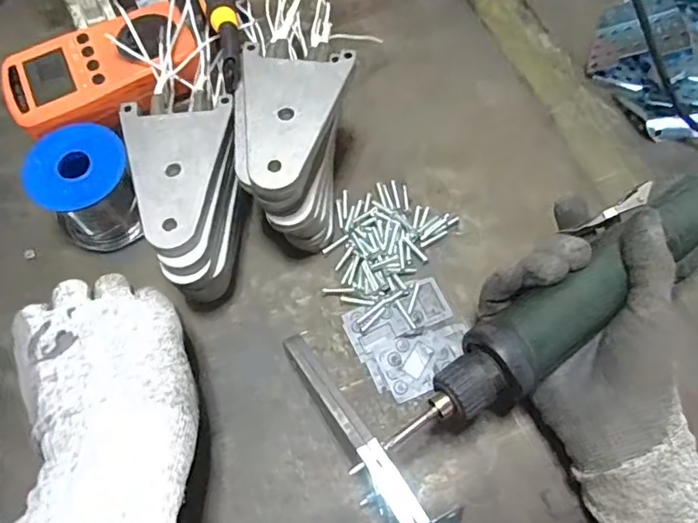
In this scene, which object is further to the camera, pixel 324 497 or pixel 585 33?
pixel 585 33

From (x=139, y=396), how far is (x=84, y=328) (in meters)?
0.048

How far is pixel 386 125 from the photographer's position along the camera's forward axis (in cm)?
43.4

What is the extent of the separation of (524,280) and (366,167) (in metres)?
0.160

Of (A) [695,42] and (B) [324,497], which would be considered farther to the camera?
(A) [695,42]

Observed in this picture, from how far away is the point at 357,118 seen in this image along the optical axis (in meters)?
0.437

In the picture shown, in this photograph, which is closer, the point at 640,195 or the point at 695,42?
the point at 640,195

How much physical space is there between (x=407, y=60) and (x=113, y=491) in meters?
0.375

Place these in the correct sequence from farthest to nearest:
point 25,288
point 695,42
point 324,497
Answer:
point 695,42
point 25,288
point 324,497

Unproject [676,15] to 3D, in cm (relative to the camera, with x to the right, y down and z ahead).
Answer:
(24.8, -18.7, 42.5)

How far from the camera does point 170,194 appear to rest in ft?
1.042

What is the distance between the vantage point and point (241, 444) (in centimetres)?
33.6

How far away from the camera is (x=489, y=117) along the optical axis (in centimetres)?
42.3

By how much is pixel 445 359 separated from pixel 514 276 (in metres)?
0.076

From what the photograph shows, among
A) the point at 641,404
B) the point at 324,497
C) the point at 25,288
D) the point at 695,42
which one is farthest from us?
the point at 695,42

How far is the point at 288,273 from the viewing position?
15.03 inches

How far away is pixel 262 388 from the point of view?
35.0cm

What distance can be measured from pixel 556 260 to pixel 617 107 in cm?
20.5

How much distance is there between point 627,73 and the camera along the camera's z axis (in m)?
0.438

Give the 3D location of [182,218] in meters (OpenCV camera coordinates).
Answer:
(-0.093, -0.024, 0.312)

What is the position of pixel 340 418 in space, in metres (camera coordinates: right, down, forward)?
(-0.005, 0.081, 0.286)

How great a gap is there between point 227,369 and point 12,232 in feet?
0.618

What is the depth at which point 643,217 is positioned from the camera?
291mm
